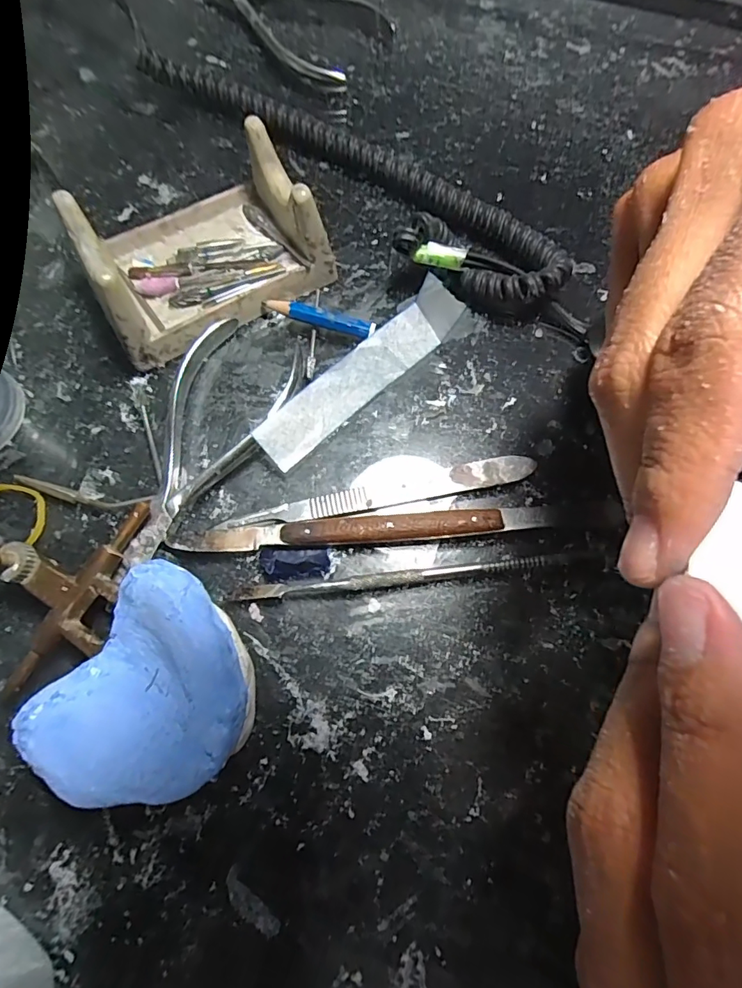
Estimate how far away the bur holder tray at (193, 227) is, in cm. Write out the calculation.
Opposite edges: (90, 286), (310, 192)
Real size: about 10.2 cm
Size in pixels = sqrt((310 - 90)^2 + (286 - 192)^2) = 239 px
Focal length: about 490 px
Depth = focal length * real size / size in pixels = 490 * 10.2 / 239 = 20.9 cm
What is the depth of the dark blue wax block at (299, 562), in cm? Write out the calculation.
Opposite edges: (258, 565), (331, 563)
Real size: about 2.7 cm
Size in pixels = sqrt((331 - 258)^2 + (565 - 563)^2) = 73 px
Depth = focal length * real size / size in pixels = 490 * 2.7 / 73 = 18.1 cm
